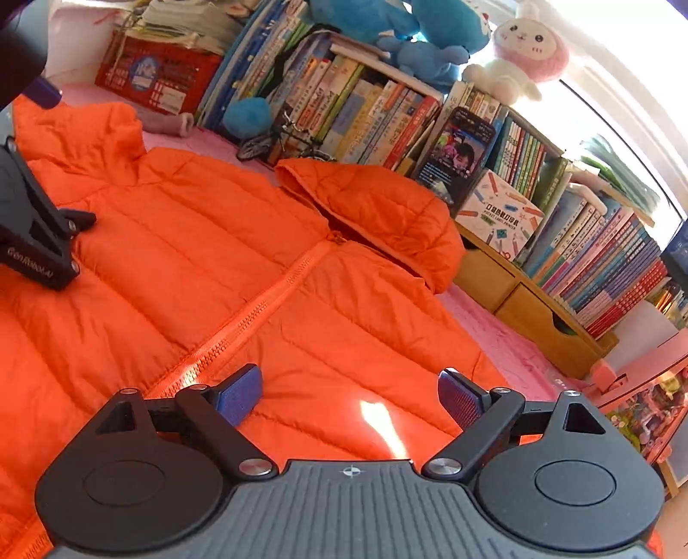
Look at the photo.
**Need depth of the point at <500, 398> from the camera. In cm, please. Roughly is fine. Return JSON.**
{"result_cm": 9}

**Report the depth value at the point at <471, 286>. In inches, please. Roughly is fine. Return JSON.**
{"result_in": 19}

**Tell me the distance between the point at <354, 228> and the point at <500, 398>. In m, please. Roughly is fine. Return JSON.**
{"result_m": 0.27}

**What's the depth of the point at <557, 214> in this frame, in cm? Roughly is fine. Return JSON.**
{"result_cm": 45}

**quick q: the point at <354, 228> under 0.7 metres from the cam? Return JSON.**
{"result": true}

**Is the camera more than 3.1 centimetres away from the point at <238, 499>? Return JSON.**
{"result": true}

